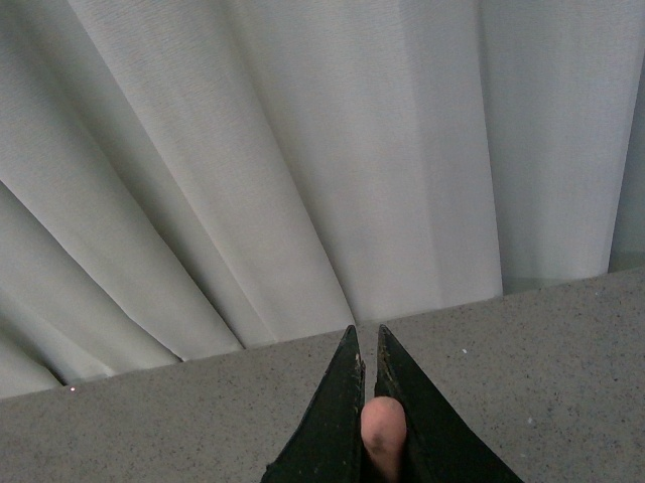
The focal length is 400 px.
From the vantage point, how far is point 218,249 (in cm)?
36.9

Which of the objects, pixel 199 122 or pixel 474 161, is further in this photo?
pixel 474 161

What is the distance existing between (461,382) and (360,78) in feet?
0.928

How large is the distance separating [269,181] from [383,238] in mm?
127

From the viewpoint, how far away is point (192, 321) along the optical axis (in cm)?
45.1

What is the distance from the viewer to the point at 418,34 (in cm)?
25.4

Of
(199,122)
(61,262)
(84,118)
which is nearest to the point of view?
(199,122)

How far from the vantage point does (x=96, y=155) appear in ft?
1.103

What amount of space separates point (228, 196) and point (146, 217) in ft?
0.365

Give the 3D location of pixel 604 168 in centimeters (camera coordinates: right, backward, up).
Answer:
(24.0, -33.9, 6.7)

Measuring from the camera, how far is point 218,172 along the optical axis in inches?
12.25

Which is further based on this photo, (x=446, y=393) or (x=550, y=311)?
(x=550, y=311)

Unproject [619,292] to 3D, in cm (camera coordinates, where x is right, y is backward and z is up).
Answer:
(29.3, -39.3, -4.5)

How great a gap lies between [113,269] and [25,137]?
0.134 meters

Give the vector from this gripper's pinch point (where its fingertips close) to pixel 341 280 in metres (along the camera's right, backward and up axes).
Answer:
(0.012, -0.343, -0.015)

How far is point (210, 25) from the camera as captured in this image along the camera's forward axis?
255 millimetres

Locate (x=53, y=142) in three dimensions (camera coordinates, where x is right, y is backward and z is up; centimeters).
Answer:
(-20.8, -30.7, 8.1)

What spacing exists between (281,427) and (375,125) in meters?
0.300

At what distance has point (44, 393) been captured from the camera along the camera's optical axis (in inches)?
21.58

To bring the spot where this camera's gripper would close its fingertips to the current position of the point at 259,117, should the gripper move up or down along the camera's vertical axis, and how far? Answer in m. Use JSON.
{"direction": "up", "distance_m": 0.119}

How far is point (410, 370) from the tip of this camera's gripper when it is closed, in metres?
0.023

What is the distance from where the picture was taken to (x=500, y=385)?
36.1cm

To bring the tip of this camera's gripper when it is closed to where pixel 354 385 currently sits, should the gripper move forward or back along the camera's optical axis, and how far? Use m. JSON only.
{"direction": "back", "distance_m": 0.025}

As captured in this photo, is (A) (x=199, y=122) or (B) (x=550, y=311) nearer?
(A) (x=199, y=122)

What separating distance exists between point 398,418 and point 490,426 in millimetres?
323

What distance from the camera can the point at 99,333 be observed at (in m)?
0.468

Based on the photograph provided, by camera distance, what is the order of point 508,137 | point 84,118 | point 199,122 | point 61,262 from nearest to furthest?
point 199,122, point 84,118, point 508,137, point 61,262
